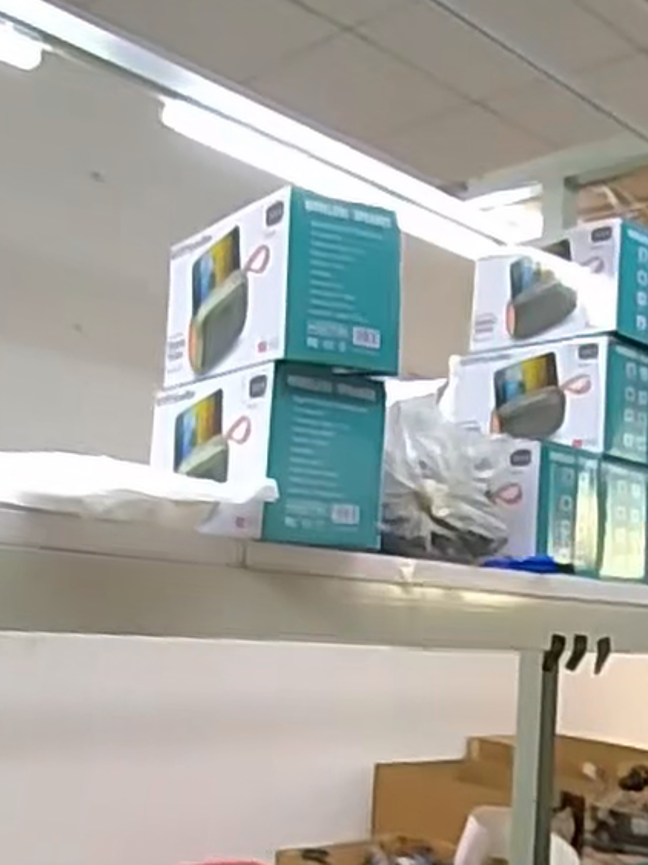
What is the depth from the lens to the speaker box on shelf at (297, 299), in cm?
71.6
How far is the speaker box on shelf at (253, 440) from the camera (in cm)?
70.7
